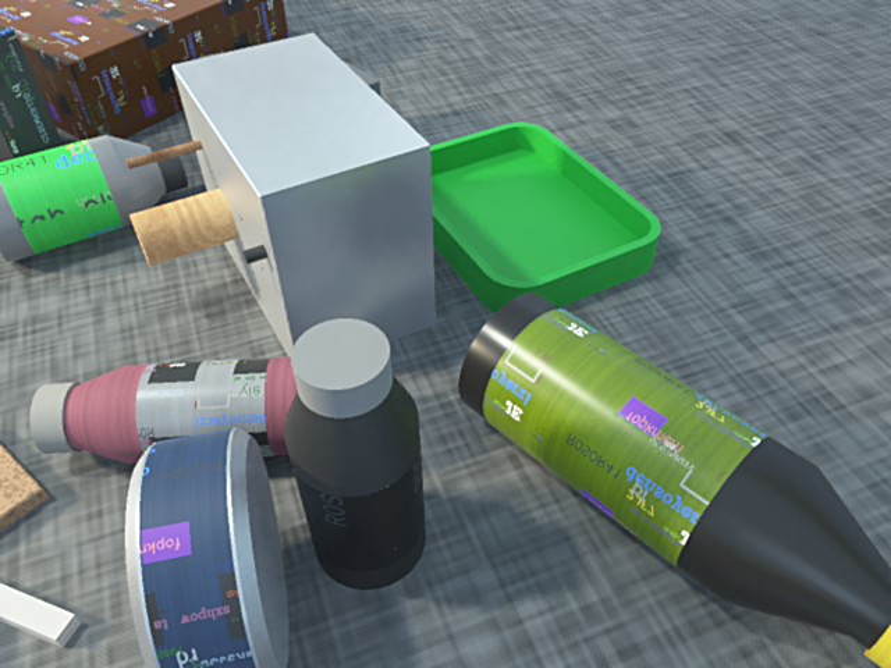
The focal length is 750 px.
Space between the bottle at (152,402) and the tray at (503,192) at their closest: 10.4 centimetres
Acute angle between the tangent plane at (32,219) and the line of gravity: 14°
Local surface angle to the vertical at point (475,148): 0°
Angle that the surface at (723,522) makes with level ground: 47°
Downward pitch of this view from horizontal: 45°
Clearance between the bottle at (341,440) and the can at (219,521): 1.2 centimetres
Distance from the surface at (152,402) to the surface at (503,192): 25.4 centimetres
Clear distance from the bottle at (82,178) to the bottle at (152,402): 12.4 centimetres
